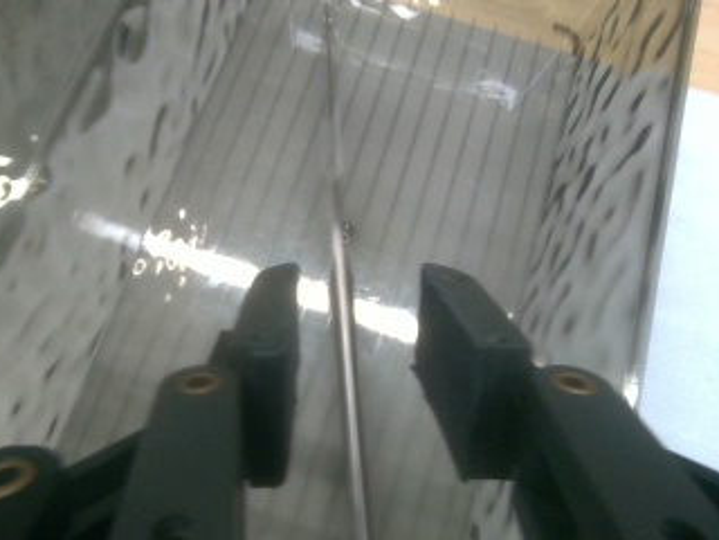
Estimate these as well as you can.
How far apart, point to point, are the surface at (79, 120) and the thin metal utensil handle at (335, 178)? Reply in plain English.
Between the surface at (79, 120) and the thin metal utensil handle at (335, 178), the distance is 0.10 meters.
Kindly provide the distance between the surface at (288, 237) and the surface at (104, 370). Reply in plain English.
The distance separating the surface at (288, 237) and the surface at (104, 370) is roughly 0.09 meters.
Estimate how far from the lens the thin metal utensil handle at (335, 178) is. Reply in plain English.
The range from the camera to the thin metal utensil handle at (335, 178) is 0.20 meters.
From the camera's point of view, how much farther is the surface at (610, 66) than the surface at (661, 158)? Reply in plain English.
The surface at (610, 66) sits deeper in the scene than the surface at (661, 158), by 0.05 meters.
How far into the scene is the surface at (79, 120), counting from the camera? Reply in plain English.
From the lens, the surface at (79, 120) is about 0.13 meters away.
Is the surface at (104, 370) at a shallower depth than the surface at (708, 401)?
yep
